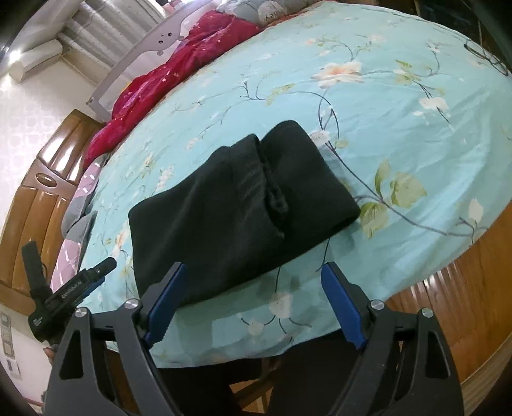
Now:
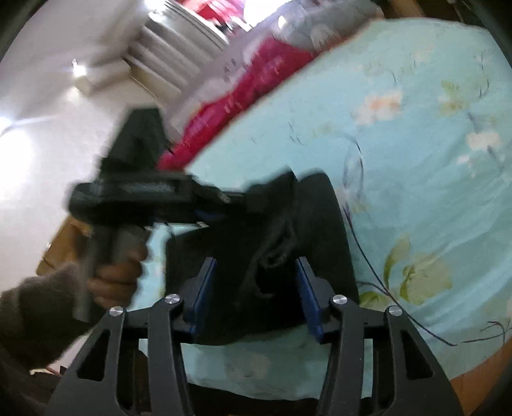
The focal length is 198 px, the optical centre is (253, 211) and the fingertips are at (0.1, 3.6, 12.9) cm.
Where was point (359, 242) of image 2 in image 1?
[348, 166]
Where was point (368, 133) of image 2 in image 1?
[333, 92]
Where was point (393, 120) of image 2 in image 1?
[355, 84]
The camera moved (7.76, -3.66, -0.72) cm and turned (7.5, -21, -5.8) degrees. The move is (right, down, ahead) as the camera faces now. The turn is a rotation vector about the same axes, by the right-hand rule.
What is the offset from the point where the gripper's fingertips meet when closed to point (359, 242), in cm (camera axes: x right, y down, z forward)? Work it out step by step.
Match in image 1: (348, 166)
Lens distortion: large, but it mostly cancels out here
Without the rotation = (348, 166) rotated by (-7.5, 21, 5.8) degrees = (463, 200)
Parallax in x = 463 - 359 = 104 px
Pixels from centre = 463 - 253 = 210 px
Depth = (focal length × move right - pixels from centre × move ahead) / parallax = (198 × 7.76 - 210 × (-0.72)) / 104 = (1536.48 - (-151.2)) / 104 = 1687.68 / 104 = 16.2 cm
Right of the camera ≈ 9.7 cm
Down from the camera ≈ 2.8 cm
From the fingertips = (right, down, depth) - fingertips = (9.7, 2.8, 16.2) - (0.1, 3.6, 12.9) = (9.6, -0.8, 3.3) cm
Between the fingers? no
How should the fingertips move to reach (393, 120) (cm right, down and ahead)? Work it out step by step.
Match in image 1: (355, 84)
Lens distortion: too large to triangulate
Estimated depth ≈ 19.1 cm
Right of the camera ≈ 18.4 cm
Down from the camera ≈ -12.0 cm
From the fingertips = (right, down, depth) - fingertips = (18.4, -12.0, 19.1) - (0.1, 3.6, 12.9) = (18.3, -15.6, 6.2) cm
Between the fingers? no
